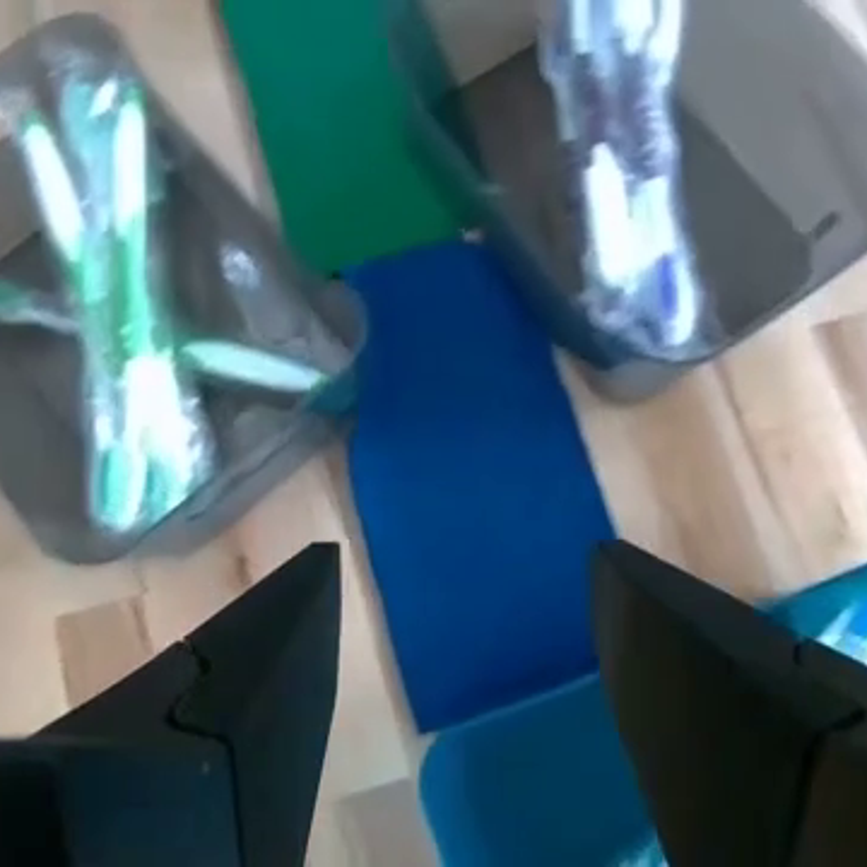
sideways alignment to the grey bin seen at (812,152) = Right: 0.162 m.
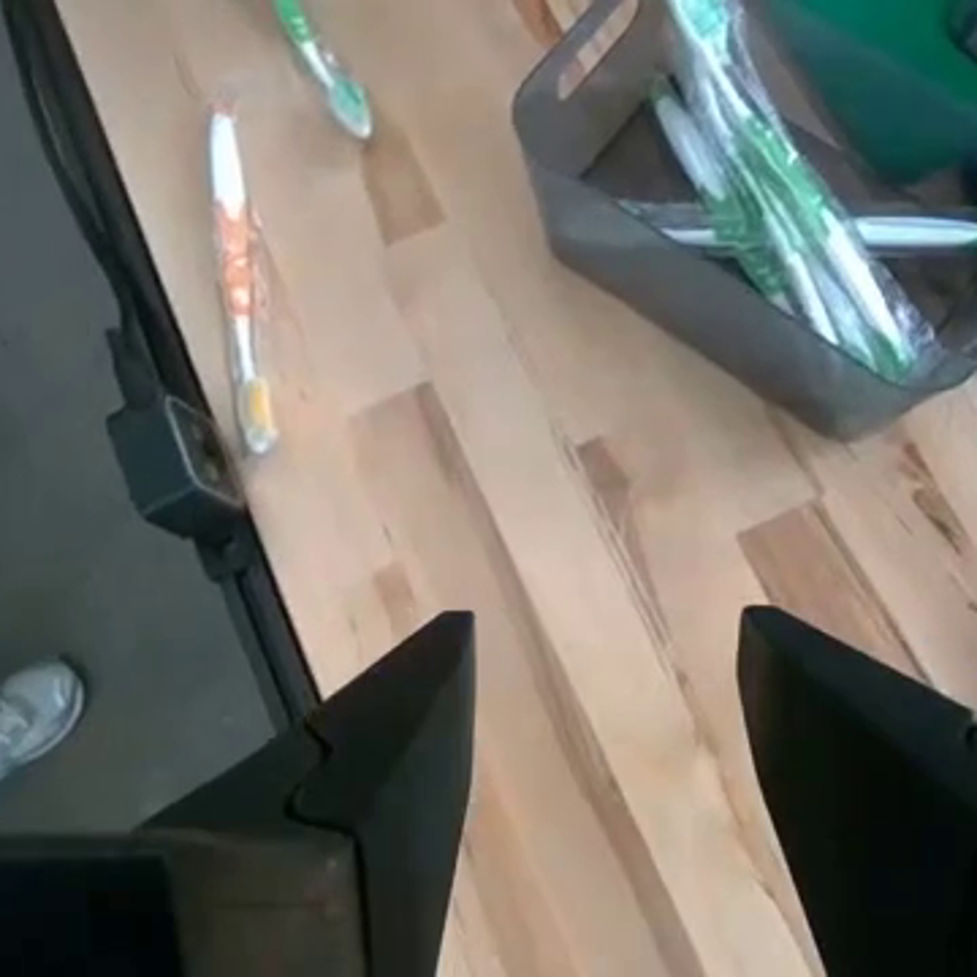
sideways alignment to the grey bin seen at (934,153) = Right: 0.163 m.
